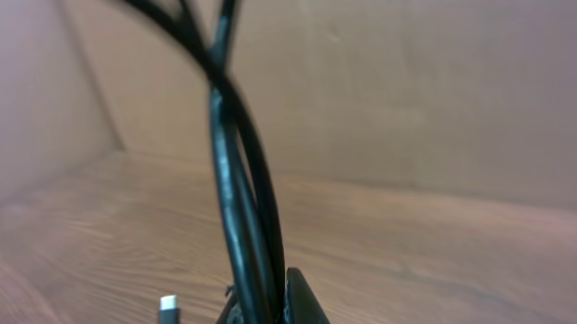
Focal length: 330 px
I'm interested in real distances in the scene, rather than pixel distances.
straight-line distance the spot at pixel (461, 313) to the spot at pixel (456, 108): 23.2 cm
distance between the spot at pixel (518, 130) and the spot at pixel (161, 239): 49.6 cm
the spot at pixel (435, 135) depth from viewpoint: 42.5 cm
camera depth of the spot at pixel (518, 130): 37.1 cm
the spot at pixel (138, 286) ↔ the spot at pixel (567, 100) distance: 53.1 cm
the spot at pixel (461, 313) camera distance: 28.6 cm
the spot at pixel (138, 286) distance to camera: 41.2 cm
